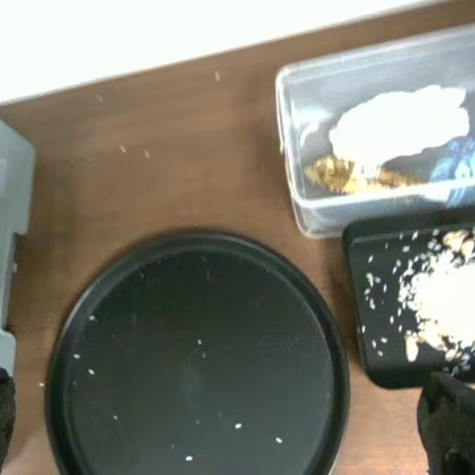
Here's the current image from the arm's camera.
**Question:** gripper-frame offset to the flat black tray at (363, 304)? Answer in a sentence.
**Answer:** It's 16.9 cm right, 20.3 cm down and 34.3 cm forward in the gripper's frame.

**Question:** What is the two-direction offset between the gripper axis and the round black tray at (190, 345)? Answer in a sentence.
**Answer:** It's 3.1 cm left and 26.4 cm down.

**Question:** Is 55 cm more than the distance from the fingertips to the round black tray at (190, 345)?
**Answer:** yes

